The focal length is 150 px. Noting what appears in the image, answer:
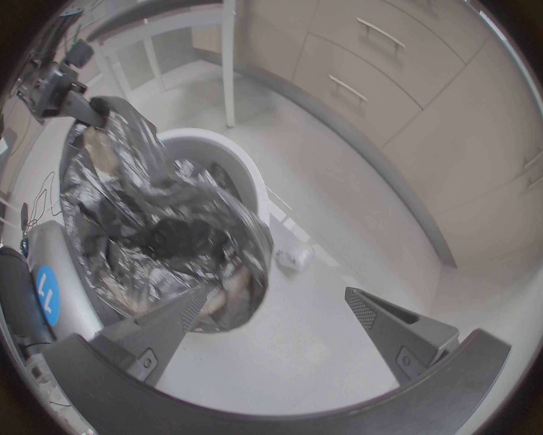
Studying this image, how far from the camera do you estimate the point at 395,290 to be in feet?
1.392

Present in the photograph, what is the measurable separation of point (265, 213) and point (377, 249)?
1.661ft

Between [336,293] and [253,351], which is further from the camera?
[336,293]

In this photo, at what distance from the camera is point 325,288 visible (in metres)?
0.384

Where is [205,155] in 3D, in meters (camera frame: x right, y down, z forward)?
(-0.099, -0.093, 0.196)

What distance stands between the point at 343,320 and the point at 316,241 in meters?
0.266

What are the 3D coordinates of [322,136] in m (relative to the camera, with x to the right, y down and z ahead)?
(0.212, -0.343, 0.549)

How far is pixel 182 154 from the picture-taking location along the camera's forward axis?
19.5 centimetres

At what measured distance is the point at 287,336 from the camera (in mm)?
326

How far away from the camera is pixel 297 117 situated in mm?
556

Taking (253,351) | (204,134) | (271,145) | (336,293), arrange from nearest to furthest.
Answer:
1. (204,134)
2. (253,351)
3. (336,293)
4. (271,145)

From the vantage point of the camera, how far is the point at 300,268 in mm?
338

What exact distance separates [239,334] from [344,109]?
0.796m

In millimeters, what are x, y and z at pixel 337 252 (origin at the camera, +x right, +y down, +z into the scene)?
(202, 105, 421)

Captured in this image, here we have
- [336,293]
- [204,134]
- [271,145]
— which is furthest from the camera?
[271,145]

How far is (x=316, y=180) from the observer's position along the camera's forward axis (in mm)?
477

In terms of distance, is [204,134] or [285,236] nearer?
[204,134]

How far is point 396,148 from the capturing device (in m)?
0.395

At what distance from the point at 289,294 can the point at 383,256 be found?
1.254 feet

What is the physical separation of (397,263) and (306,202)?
453 mm

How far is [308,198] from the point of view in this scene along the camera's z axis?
451mm

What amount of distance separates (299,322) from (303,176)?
0.444 m
